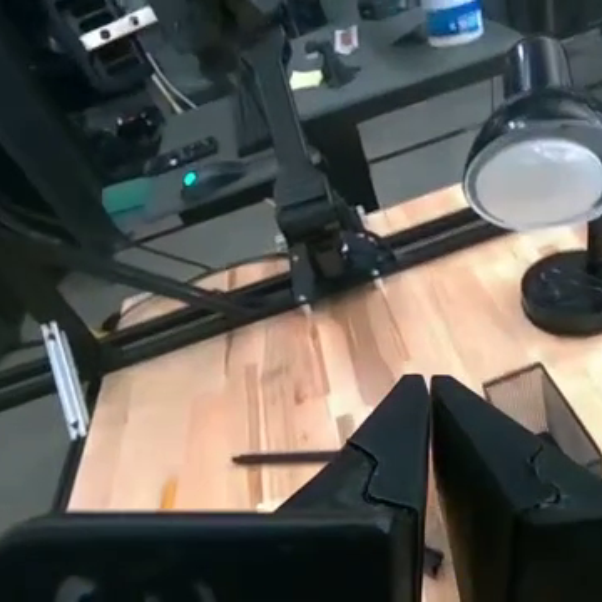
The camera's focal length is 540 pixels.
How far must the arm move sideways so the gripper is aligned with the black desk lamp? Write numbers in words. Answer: One hundred seven millimetres right
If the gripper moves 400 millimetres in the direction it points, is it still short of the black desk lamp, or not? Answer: No
